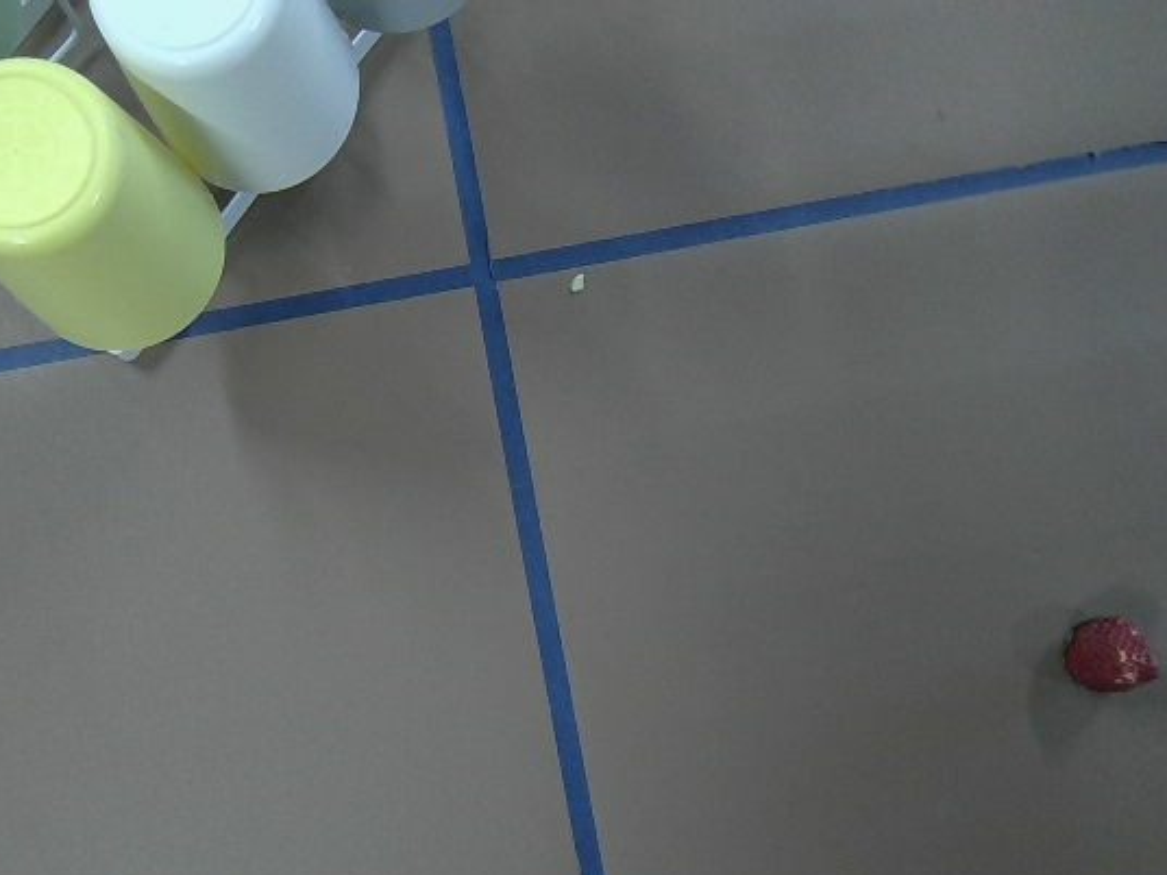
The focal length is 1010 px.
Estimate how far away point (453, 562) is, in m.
0.425
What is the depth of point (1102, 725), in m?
0.417
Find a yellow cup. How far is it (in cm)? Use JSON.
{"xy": [68, 201], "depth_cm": 27.7}
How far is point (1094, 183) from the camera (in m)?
0.430
